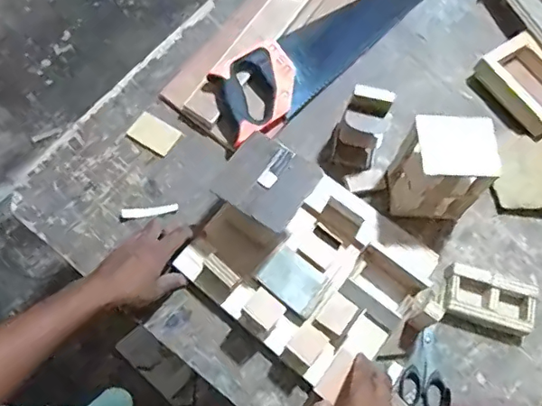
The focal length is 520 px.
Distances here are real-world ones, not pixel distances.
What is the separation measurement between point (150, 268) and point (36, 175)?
0.830 ft

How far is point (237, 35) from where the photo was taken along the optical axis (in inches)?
31.49

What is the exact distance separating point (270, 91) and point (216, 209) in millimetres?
202

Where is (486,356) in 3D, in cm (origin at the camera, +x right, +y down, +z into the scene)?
(28.2, 20.2, 69.0)

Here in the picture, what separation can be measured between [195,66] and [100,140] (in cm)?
18.1

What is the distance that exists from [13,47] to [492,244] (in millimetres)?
1746

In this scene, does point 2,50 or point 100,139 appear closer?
point 100,139

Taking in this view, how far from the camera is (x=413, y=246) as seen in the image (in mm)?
709

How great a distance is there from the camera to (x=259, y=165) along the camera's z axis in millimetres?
638

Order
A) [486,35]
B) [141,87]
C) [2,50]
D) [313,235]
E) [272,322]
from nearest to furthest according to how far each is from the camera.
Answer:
[272,322] → [313,235] → [141,87] → [486,35] → [2,50]

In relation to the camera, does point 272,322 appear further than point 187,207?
No

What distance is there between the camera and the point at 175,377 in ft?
3.935

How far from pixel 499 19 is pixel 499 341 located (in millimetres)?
558

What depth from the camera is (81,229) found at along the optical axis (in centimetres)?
69.9

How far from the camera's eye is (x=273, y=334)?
2.113 ft

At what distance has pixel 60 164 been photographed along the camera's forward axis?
0.733 metres

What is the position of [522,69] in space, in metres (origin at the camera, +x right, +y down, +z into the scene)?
(0.407, -0.218, 0.855)

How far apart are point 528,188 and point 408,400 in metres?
0.360

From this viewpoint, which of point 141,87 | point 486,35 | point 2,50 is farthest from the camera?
point 2,50

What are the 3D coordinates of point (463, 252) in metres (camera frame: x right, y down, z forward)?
(0.269, 0.069, 0.734)

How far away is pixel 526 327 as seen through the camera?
691 millimetres

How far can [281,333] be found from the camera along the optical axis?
2.112 ft

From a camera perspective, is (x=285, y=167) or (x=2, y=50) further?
(x=2, y=50)
